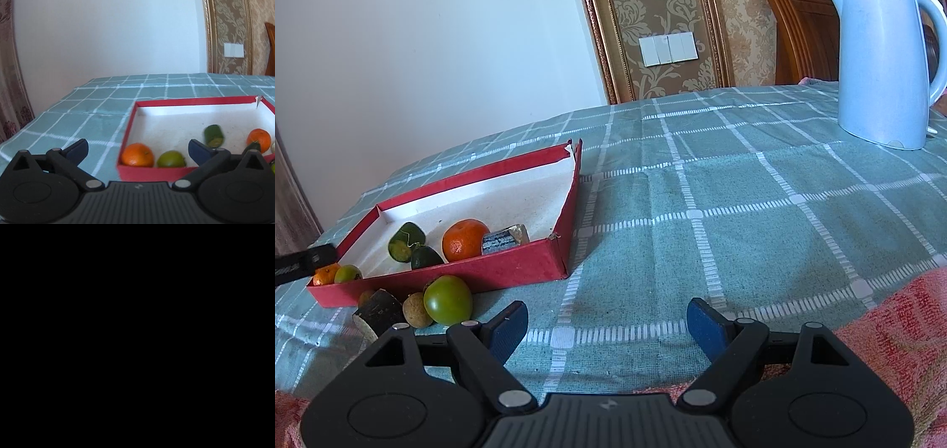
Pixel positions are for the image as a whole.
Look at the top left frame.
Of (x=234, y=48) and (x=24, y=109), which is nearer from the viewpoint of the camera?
(x=234, y=48)

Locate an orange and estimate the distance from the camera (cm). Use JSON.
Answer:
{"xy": [137, 155], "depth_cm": 17.9}

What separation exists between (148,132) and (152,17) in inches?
28.94

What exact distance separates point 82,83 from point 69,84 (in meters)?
0.09

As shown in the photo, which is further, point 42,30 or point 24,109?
point 24,109

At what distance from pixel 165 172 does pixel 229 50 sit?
2.996ft

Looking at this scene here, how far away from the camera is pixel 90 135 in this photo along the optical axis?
0.30 meters

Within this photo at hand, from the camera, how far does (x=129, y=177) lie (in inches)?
7.10

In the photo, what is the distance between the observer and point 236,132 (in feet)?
0.79

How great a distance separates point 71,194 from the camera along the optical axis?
5.2 cm

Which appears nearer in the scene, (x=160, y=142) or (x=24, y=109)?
(x=160, y=142)

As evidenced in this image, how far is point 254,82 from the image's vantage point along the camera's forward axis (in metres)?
0.47

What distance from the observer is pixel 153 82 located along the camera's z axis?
1.870ft

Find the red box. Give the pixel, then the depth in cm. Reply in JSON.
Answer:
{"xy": [129, 126], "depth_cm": 25.9}

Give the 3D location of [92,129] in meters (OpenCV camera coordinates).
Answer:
(-0.095, 0.038, 0.313)

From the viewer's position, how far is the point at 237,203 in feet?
0.14

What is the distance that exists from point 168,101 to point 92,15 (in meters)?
0.73

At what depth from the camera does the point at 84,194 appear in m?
0.06

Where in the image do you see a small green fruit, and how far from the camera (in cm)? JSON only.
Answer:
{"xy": [170, 159], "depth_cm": 17.7}

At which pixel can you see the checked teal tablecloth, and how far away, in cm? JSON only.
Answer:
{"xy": [81, 112], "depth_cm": 39.1}

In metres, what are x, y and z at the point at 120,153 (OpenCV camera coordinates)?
(-0.022, 0.054, 0.194)
